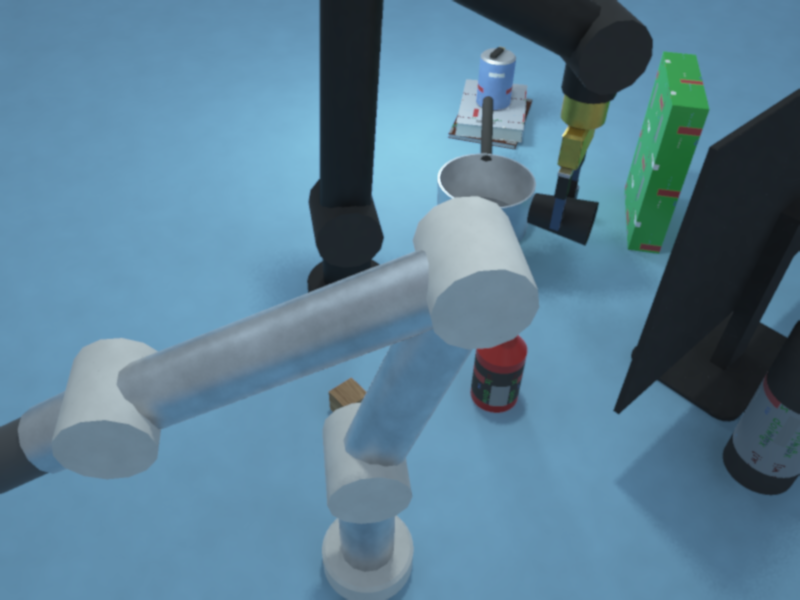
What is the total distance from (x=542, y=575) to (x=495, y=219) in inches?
18.93

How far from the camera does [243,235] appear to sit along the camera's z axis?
1.249m

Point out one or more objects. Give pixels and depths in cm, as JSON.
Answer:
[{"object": "can", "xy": [496, 78], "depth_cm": 146.0}, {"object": "monitor", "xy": [726, 271], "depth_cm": 82.9}]

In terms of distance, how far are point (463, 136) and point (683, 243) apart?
0.891 metres

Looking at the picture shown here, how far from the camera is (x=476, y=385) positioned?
960 millimetres

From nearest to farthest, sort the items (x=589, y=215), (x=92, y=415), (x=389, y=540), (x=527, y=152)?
(x=92, y=415), (x=389, y=540), (x=589, y=215), (x=527, y=152)

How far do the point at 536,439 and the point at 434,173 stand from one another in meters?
0.648

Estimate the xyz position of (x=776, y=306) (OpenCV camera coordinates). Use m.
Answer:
(0.610, 0.011, 1.141)

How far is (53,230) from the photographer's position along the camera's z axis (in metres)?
1.249

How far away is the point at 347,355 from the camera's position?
1.738 feet

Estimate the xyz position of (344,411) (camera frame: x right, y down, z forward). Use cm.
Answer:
(-5.3, 10.7, 67.8)

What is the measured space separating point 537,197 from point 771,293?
14.17 inches

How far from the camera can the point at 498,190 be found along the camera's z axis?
132.3cm

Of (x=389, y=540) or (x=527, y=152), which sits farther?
(x=527, y=152)

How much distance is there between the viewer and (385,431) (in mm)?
603

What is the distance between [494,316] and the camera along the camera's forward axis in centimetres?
50.1

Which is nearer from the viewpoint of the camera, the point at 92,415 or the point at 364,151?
the point at 92,415

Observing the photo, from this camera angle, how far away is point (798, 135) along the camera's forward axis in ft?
2.407
